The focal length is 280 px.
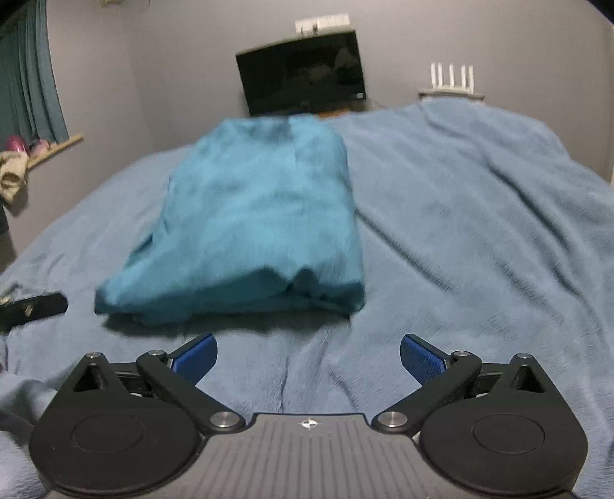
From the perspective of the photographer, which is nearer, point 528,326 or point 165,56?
point 528,326

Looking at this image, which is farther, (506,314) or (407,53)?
(407,53)

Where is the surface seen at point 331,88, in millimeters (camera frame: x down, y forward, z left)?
(-1163, 1626, -161)

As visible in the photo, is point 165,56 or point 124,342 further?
point 165,56

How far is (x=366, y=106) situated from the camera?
169.4cm

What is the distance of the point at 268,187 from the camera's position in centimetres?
33.3

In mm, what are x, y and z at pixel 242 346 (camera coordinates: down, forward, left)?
(83, 285, 66)

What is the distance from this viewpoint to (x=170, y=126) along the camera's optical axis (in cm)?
202.6

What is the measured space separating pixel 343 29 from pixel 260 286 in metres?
1.921

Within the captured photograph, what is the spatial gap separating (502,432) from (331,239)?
0.844 feet

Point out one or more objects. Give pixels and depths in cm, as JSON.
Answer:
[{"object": "blue bed blanket", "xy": [479, 214], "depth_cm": 35.1}, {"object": "folded teal garment", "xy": [253, 227], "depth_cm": 29.3}]

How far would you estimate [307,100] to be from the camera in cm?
172.1

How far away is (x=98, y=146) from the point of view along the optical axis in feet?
4.734

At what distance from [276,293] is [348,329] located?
0.081m

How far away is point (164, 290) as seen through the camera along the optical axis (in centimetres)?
28.6

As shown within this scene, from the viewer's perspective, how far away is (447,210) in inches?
14.85

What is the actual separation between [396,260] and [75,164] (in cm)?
194.1

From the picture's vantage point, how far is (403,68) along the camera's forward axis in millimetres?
1460
